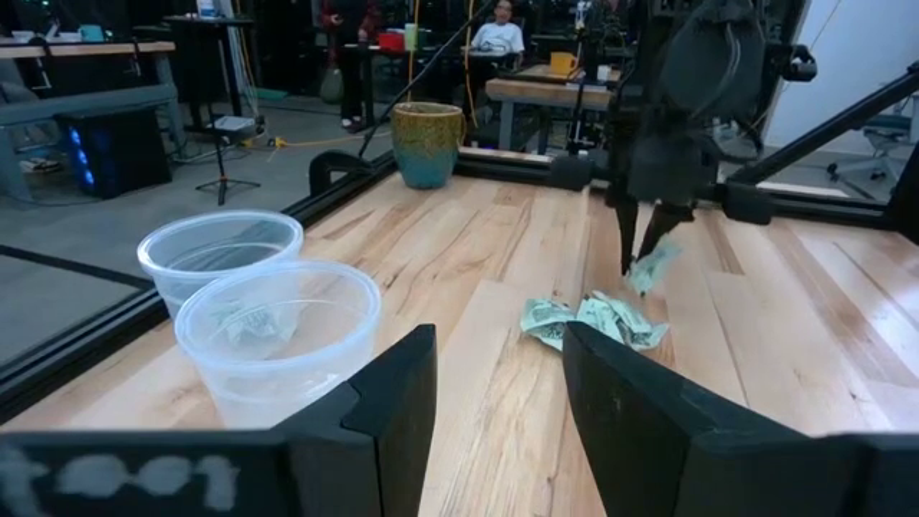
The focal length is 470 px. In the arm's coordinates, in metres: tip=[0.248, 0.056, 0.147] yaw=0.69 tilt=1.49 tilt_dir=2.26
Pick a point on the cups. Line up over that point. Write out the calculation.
Cups: pixel (216, 252)
Going straight down, the gripper lands: below the picture
Gap right in the picture: about -0.199 m
Gap up in the picture: about 0.238 m
Picture right, in the arm's axes = (cos(yaw), sin(yaw)) = (cos(0.69), sin(0.69)) = (0.771, 0.637)
Picture up, in the arm's axes = (-sin(yaw), cos(yaw)) = (-0.637, 0.771)
Move = gap right * picture right + gap up * picture up = -0.199 * (0.771, 0.637) + 0.238 * (-0.637, 0.771) = (-0.305, 0.057) m
Goal = tip + move = (0.248, 0.056) + (-0.305, 0.057) = (-0.057, 0.113) m
Length of the move = sqrt((-0.305)^2 + 0.057^2) = 0.310 m
Lined up already (within 0.02 m)? 0.310 >= 0.02, so no
